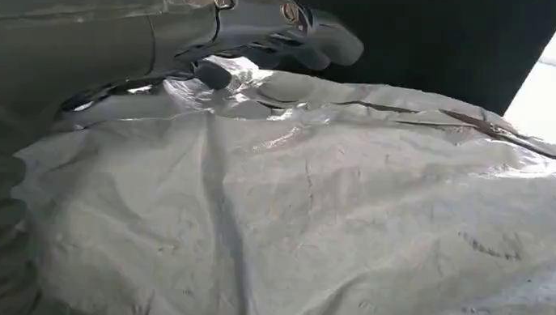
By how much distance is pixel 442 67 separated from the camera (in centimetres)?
21.1

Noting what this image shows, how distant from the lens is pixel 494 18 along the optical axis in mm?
188

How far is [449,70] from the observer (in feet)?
0.690

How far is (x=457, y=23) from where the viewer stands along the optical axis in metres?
0.195
